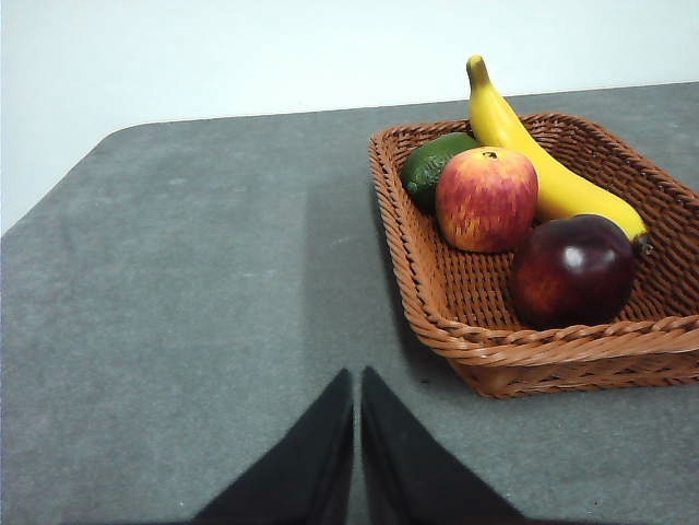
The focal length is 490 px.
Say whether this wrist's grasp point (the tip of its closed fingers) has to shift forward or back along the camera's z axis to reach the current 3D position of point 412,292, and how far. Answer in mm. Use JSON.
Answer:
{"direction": "forward", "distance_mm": 121}

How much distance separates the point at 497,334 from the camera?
0.694 ft

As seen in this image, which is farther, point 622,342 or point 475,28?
point 475,28

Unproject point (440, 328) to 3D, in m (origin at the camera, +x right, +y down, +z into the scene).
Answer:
(0.037, 0.029, 0.221)

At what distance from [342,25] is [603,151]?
0.395 m

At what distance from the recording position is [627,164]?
36.2cm

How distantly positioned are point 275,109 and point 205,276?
393mm

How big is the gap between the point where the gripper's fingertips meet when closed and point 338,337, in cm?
18.6

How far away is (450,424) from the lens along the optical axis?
25.0cm

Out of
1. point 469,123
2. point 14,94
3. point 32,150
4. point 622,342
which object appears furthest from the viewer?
point 32,150

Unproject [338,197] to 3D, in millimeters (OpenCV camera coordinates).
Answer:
(-19, -62, 471)

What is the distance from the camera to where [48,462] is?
24.3 cm

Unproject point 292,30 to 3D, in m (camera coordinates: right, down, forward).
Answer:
(-0.084, -0.298, 0.638)

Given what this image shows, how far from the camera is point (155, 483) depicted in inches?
9.11

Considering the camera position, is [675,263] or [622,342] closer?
[622,342]

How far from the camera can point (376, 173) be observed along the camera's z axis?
1.192ft

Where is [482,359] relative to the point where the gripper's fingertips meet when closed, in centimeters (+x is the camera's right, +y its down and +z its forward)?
(5.2, 1.1, 8.7)

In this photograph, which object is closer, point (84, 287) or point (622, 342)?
point (622, 342)

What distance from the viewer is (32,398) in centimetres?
27.8

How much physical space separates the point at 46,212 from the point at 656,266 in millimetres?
508

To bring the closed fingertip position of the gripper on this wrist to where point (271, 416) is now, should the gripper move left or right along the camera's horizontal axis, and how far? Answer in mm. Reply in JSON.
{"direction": "left", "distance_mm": 46}

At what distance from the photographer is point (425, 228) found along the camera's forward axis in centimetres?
38.5

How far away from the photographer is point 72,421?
0.263 metres

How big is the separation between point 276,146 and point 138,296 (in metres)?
0.302

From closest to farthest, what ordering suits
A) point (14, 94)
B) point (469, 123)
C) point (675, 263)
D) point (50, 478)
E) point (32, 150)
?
point (50, 478), point (675, 263), point (469, 123), point (14, 94), point (32, 150)

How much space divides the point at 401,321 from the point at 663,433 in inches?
5.88

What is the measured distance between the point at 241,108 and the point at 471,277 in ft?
1.574
